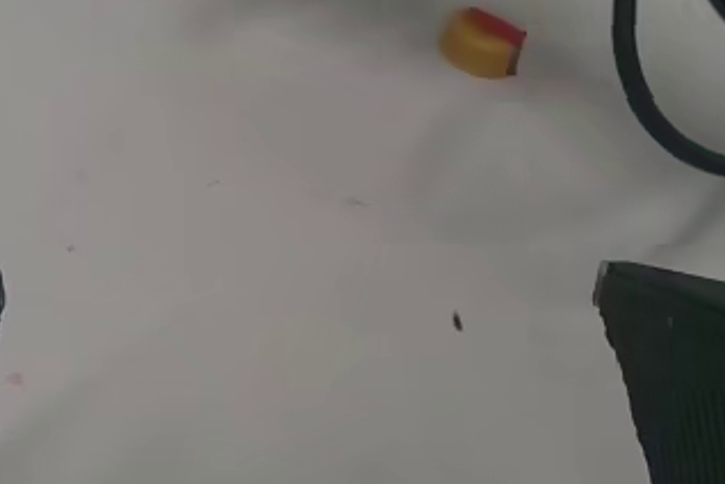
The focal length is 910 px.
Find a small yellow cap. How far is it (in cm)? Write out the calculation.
Location: (484, 39)
Endpoints: (442, 27), (517, 60)
Size in the image = √((517 − 442)² + (60 − 27)²) = 82 px
Actual size ≈ 3.0 cm
Depth = focal length × actual size / size in the image = 910 × 3.0 / 82 = 33.3 cm
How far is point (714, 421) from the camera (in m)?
0.08
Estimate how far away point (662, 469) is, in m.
0.09
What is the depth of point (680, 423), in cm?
8.7
